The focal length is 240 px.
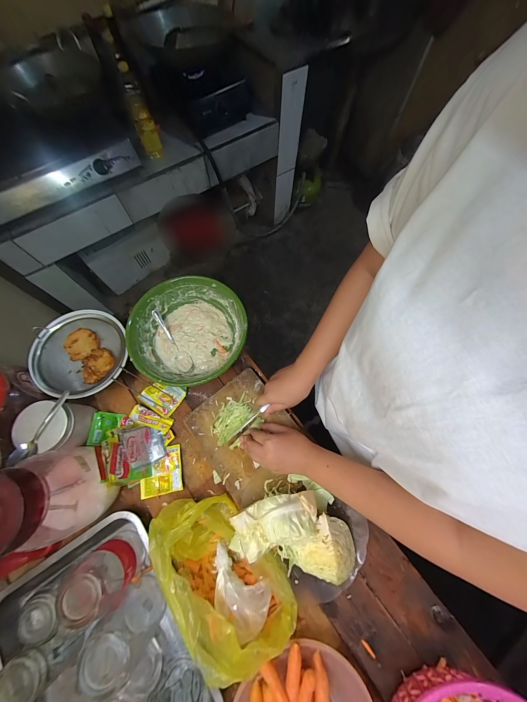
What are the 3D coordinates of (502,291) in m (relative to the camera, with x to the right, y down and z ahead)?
(0.156, -0.039, 0.158)

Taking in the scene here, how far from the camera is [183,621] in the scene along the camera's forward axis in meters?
0.327

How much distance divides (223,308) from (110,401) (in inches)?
12.55

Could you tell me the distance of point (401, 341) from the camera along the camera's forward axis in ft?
0.709

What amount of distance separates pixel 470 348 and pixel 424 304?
4.7cm

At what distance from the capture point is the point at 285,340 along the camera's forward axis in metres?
1.339

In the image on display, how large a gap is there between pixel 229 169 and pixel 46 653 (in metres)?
1.501

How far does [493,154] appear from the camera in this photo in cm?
15.0

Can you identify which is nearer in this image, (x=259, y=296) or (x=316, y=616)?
(x=316, y=616)

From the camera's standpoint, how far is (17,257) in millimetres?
896

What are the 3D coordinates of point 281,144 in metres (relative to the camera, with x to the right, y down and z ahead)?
(0.089, -1.046, 1.228)

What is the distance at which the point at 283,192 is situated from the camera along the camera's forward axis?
1.468 metres

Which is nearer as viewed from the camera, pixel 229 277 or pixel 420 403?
pixel 420 403

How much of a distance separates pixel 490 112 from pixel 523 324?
0.132 metres

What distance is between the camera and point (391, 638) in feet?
1.318

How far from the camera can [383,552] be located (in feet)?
1.441

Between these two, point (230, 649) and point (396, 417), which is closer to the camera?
point (396, 417)

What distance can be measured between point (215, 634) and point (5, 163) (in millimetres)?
1389

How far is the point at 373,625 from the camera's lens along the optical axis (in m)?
0.408

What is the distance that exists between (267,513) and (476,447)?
0.321 meters

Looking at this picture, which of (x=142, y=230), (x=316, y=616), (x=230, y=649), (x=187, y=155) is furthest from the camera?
(x=142, y=230)

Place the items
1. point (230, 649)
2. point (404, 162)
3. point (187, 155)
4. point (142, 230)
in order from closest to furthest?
point (230, 649) → point (187, 155) → point (142, 230) → point (404, 162)

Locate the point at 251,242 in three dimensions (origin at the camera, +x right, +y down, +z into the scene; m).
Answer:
(-0.083, -0.745, 1.662)
